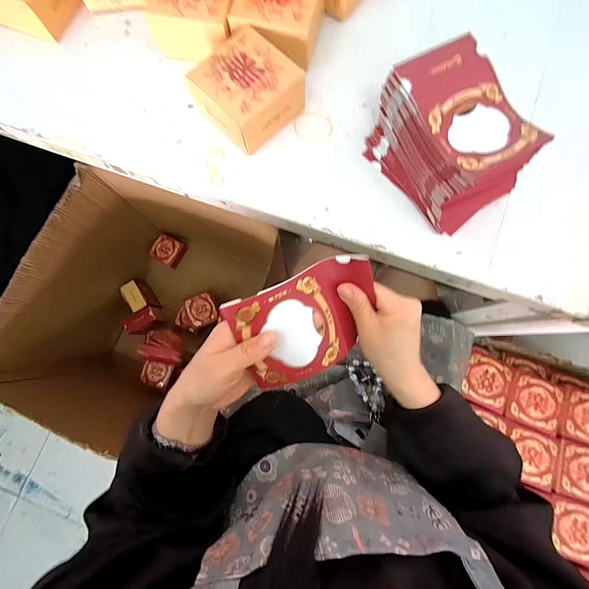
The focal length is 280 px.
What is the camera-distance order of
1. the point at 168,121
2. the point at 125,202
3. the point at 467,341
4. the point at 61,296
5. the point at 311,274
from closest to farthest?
the point at 311,274
the point at 168,121
the point at 467,341
the point at 61,296
the point at 125,202

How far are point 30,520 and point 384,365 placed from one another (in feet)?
4.790

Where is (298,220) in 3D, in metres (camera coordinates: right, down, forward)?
(0.004, -0.091, 0.345)

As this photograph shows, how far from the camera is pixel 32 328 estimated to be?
70.7 cm

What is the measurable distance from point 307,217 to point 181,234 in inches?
33.70

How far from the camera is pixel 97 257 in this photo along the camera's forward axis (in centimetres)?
84.4

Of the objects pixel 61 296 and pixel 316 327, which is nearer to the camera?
pixel 316 327

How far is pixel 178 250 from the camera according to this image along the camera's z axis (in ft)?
3.510

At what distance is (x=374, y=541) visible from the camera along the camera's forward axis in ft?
0.731

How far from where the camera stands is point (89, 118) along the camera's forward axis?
1.255 ft

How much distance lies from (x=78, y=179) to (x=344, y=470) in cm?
83.7

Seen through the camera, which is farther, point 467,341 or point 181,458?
point 467,341

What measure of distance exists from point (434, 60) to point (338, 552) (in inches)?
18.17

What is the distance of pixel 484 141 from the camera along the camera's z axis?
0.954 feet

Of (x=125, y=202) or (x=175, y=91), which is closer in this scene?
(x=175, y=91)

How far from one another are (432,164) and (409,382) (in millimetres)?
230

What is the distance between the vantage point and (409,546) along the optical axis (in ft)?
0.733

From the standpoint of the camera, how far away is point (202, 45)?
0.363 metres

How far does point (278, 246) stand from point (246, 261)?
1.696ft

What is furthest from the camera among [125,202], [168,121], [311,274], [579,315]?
[125,202]

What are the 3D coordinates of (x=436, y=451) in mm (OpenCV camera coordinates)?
(142, 157, 282)

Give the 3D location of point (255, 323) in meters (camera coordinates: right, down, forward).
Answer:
(-0.033, 0.025, 0.241)

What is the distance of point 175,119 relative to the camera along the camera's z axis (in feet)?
1.240
